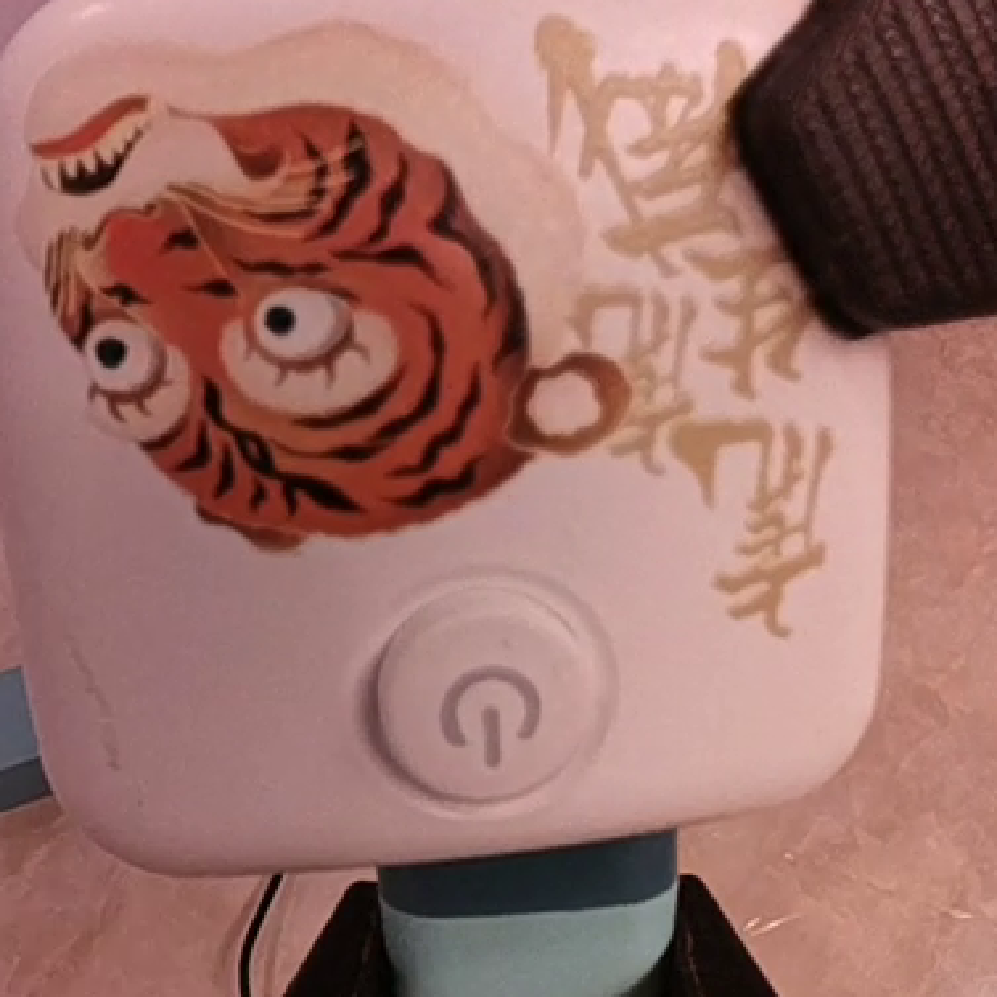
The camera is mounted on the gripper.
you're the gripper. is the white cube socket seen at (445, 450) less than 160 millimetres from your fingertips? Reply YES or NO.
YES.

